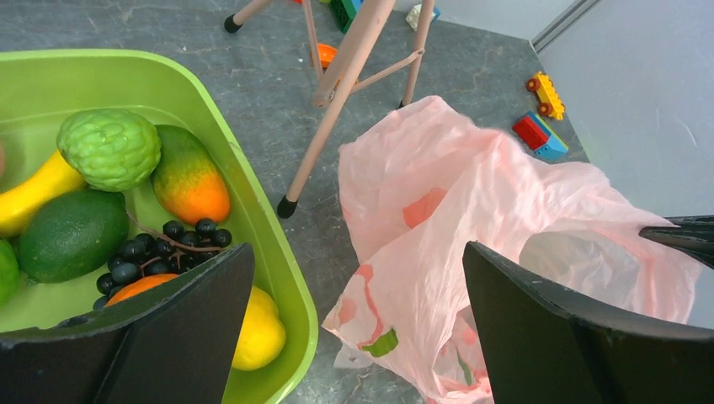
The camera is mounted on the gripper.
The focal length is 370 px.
If the gripper moves 49mm straight forward, do its fingertips overshoot the position level with the avocado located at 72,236? True or false?
=> false
right or left: to end up in the horizontal centre of the frame, which way does the plastic bag located at 512,202 move?
=> left
If the avocado were picked up and set down at the plastic bag located at 512,202, which way would it have moved across the image: left or right?
=> right
